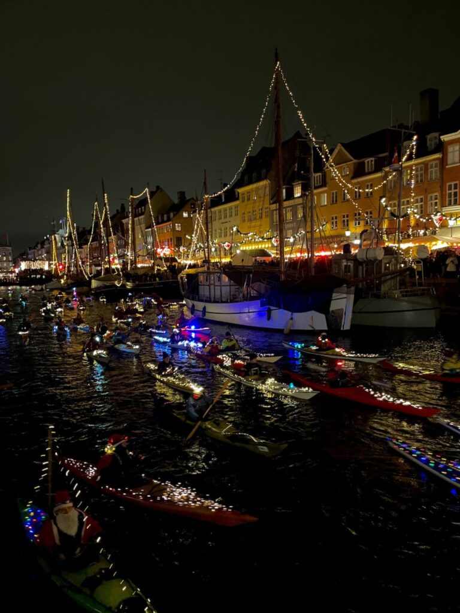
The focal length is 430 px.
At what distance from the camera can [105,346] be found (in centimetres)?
2805

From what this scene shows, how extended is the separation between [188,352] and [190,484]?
16.7m

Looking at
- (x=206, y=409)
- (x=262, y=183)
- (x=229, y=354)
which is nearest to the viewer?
(x=206, y=409)

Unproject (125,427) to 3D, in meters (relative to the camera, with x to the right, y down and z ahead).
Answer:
(-3.78, 4.39, 15.63)

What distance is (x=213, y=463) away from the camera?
1263 cm

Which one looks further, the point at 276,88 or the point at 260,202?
the point at 260,202

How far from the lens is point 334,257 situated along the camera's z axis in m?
37.4

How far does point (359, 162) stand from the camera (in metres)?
50.9

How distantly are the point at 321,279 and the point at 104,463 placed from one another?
2329cm

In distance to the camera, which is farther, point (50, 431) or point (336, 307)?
point (336, 307)

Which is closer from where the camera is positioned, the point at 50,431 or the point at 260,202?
the point at 50,431

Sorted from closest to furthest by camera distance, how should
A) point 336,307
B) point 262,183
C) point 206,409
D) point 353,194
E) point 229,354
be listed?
1. point 206,409
2. point 229,354
3. point 336,307
4. point 353,194
5. point 262,183

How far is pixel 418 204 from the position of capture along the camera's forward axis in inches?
1741

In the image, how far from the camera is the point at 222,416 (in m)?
16.5

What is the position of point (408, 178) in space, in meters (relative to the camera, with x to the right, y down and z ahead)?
(18.47, -13.26, 44.78)

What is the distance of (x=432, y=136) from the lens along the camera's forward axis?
42438 mm

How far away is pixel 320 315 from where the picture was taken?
103 feet

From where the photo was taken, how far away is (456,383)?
62.6 feet

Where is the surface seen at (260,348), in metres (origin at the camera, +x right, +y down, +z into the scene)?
(2.00, 2.79, 28.52)

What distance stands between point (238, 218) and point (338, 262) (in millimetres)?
41751

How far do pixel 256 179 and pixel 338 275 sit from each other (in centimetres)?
3730

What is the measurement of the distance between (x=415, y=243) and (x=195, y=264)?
33965mm

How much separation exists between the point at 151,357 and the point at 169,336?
4.92 m
